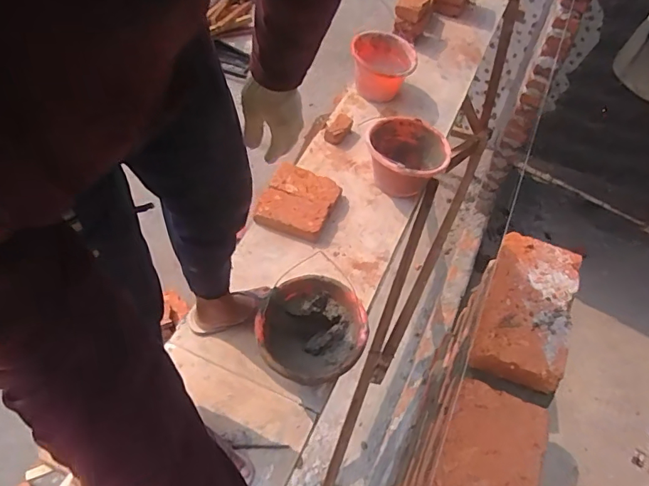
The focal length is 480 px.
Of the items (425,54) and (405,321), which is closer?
(405,321)

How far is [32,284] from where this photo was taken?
0.264 m

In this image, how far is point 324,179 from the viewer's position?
4.750ft

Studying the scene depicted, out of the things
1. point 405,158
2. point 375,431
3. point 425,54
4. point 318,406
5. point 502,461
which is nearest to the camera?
point 502,461

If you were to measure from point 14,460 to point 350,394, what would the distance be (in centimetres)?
146.4

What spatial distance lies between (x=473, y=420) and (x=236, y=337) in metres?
0.757

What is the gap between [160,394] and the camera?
356mm

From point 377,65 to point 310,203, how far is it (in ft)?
2.218

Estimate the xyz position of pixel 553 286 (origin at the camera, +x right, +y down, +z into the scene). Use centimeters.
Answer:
(29.6, 5.6, 60.0)

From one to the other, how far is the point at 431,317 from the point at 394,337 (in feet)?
2.986

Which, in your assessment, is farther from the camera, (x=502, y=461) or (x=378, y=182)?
(x=378, y=182)

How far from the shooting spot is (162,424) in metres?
0.349

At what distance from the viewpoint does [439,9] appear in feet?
6.873

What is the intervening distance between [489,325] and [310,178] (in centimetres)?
94.5

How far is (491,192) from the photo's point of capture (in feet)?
8.451

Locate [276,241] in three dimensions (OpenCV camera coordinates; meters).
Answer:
(-0.133, -0.005, 1.344)

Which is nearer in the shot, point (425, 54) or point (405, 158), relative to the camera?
point (405, 158)

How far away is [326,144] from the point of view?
5.148ft

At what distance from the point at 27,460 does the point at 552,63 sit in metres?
2.780

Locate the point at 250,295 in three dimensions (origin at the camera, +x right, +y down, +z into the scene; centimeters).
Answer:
(-18.0, 12.8, 118.6)

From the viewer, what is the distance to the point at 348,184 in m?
1.502

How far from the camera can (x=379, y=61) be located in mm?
1718

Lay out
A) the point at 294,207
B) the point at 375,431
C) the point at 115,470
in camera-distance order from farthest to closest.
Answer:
the point at 375,431, the point at 294,207, the point at 115,470
